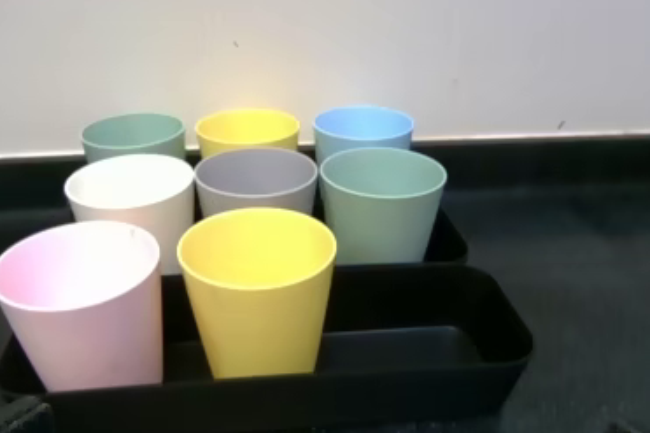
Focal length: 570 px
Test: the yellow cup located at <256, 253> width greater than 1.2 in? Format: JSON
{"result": true}

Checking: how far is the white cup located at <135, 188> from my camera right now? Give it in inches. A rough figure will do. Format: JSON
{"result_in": 15}

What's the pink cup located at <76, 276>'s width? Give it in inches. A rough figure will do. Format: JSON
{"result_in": 3}

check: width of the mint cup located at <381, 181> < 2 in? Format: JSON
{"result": false}

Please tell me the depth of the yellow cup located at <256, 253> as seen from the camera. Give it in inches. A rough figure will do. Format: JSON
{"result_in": 12}

